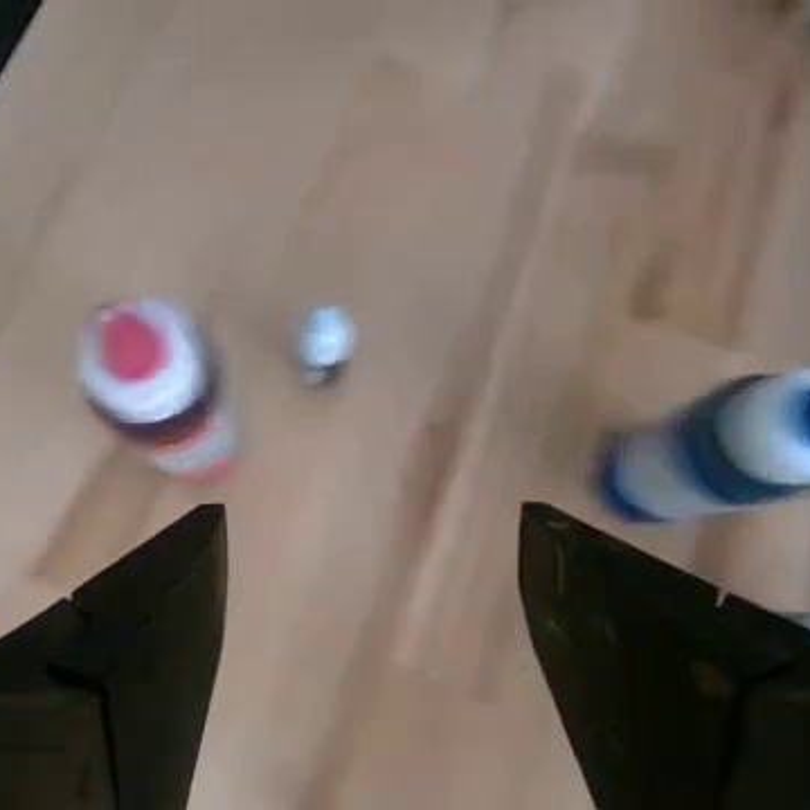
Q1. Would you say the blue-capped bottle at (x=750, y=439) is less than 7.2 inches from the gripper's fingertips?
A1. Yes

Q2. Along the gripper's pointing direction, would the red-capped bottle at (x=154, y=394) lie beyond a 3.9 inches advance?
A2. No

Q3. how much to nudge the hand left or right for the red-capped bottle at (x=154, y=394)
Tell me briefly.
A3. Close to 1.9 inches left.

